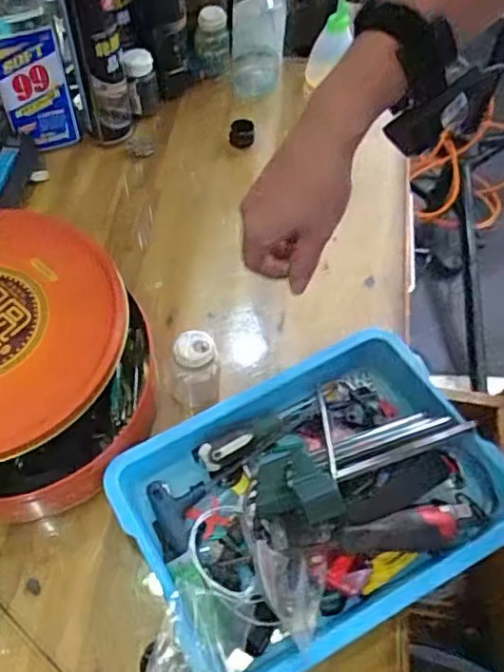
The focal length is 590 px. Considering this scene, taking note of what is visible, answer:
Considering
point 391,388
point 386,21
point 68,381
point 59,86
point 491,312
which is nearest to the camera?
point 386,21

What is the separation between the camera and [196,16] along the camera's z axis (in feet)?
2.913

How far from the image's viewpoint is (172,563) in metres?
0.506

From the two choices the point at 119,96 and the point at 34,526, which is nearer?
the point at 34,526

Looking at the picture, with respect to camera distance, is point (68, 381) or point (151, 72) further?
point (151, 72)

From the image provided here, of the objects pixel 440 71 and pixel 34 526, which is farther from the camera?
pixel 34 526

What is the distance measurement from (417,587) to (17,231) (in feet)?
1.617

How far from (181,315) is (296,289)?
0.700 feet

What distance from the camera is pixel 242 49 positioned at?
0.911 metres

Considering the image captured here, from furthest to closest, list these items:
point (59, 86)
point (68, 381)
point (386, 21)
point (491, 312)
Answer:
point (491, 312), point (59, 86), point (68, 381), point (386, 21)

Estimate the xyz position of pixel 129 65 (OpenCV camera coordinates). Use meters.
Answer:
(-0.168, -0.369, 0.792)

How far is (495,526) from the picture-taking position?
1.750 ft

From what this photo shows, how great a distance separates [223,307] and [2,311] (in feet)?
0.816

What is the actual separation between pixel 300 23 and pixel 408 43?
120.5 centimetres

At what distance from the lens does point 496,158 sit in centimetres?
186.5

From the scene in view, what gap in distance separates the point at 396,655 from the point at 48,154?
72.7 centimetres

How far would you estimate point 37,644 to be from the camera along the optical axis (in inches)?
19.17

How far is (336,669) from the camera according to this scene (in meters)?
0.504

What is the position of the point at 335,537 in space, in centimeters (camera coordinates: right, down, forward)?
(6.5, 16.5, 50.0)

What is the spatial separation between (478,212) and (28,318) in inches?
61.57

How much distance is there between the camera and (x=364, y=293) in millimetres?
706

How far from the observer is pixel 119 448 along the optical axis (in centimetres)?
52.5

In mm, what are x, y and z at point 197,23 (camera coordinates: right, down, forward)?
(-84, -463, 877)
